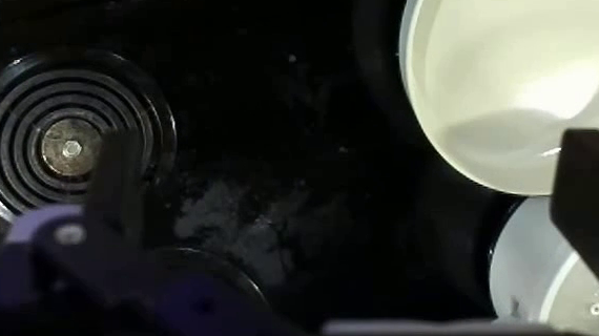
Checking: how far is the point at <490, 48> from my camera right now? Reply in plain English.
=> The camera sees the point at <490, 48> at a depth of 0.76 meters.
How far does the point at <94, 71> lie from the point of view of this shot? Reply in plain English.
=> Judging by eye, the point at <94, 71> is 0.67 meters from the camera.
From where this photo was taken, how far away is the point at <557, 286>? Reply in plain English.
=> From the lens, the point at <557, 286> is about 0.73 meters away.
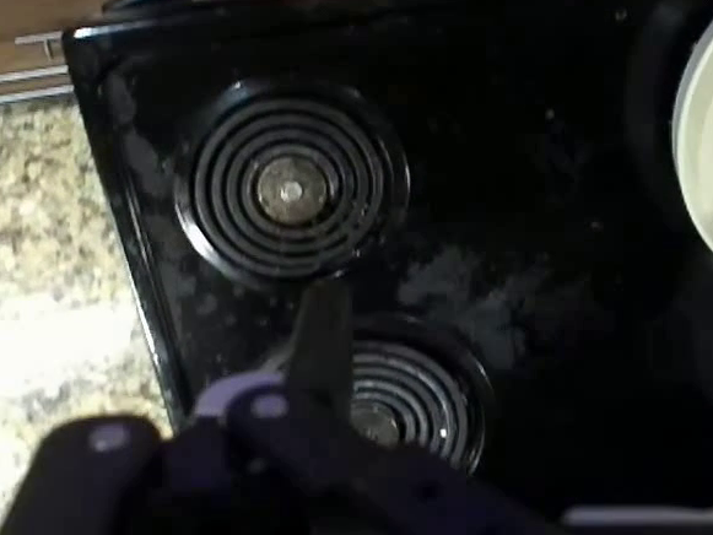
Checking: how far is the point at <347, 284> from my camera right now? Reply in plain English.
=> The camera sees the point at <347, 284> at a depth of 0.77 meters.
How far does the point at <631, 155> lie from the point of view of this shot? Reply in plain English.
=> Judging by eye, the point at <631, 155> is 0.74 meters from the camera.
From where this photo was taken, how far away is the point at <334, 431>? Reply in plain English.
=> From the lens, the point at <334, 431> is about 0.11 meters away.
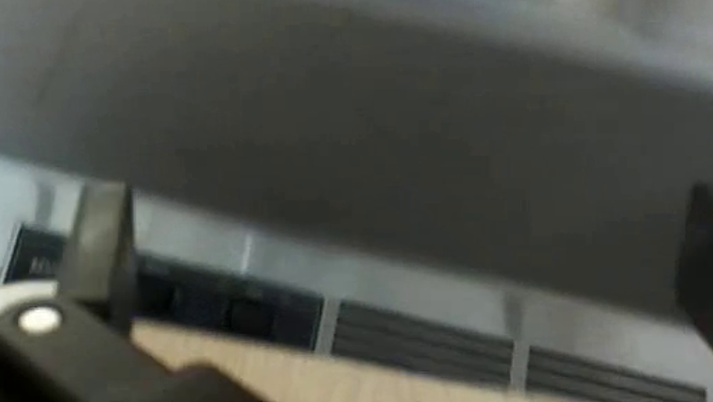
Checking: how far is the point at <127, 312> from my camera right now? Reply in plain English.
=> The camera sees the point at <127, 312> at a depth of 0.14 meters.
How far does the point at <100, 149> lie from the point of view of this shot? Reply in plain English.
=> Judging by eye, the point at <100, 149> is 0.45 meters from the camera.
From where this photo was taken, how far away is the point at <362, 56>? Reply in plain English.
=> From the lens, the point at <362, 56> is about 0.38 meters away.
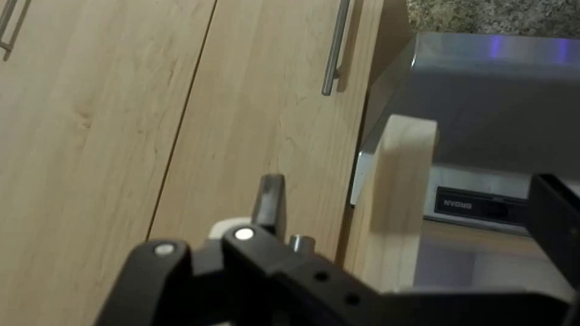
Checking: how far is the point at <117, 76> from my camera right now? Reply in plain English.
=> The camera sees the point at <117, 76> at a depth of 0.67 meters.
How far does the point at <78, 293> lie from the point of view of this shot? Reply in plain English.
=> Judging by eye, the point at <78, 293> is 0.60 meters from the camera.
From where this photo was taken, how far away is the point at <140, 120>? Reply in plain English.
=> From the lens, the point at <140, 120> is about 0.64 meters away.
